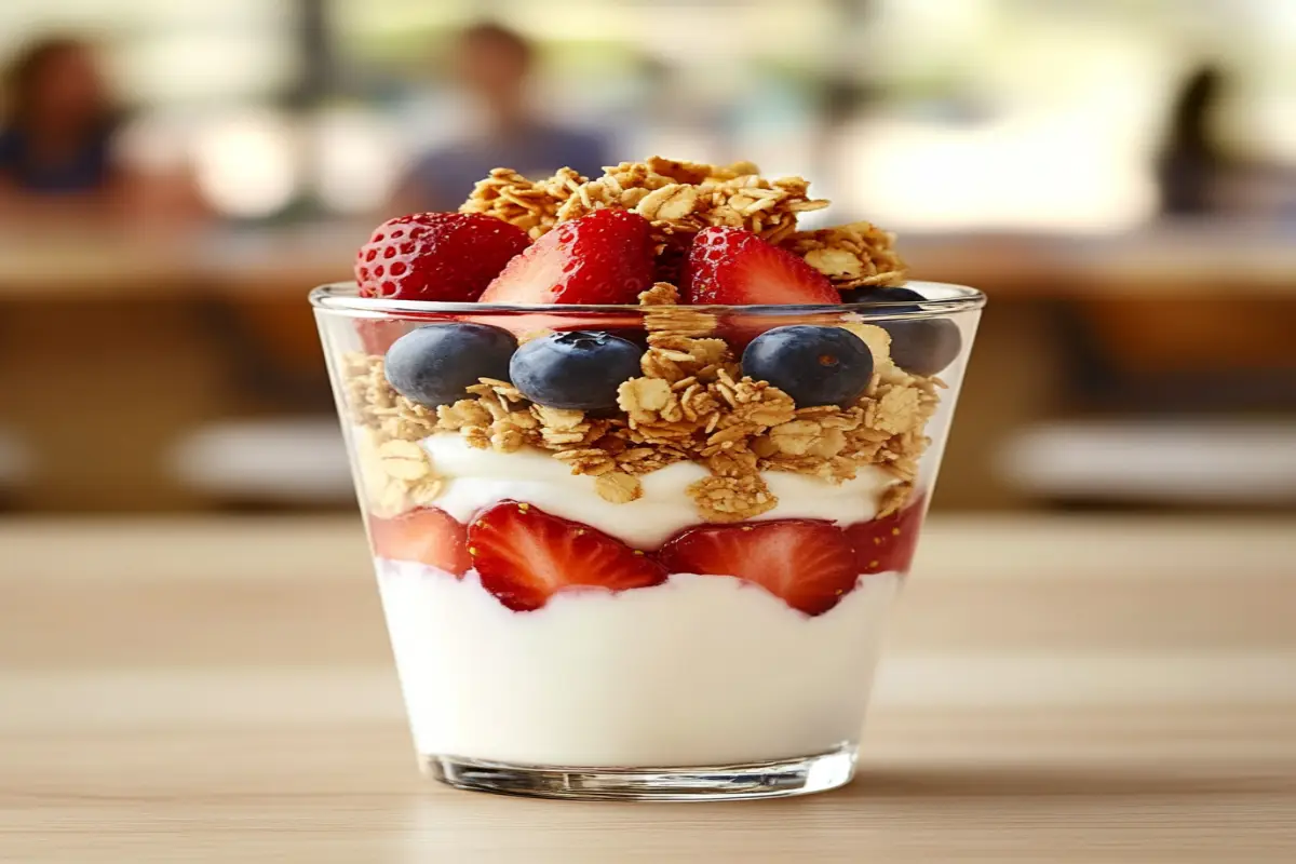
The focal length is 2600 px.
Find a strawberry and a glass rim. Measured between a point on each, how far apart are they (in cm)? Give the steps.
Strawberry: pixel (551, 556), depth ≈ 35.1 cm
Glass rim: pixel (423, 307), depth ≈ 34.6 cm
Offset in the image plane ≈ 3.7 cm
Depth offset = 35.1 − 34.6 = 0.5 cm
Total distance = √(offset in the image plane² + depth offset²) = √(3.7² + 0.5²) = 3.7 cm
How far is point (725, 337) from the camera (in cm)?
34.0
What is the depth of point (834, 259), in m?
0.37
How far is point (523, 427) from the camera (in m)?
0.34
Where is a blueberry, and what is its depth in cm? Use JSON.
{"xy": [447, 361], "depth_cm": 34.3}
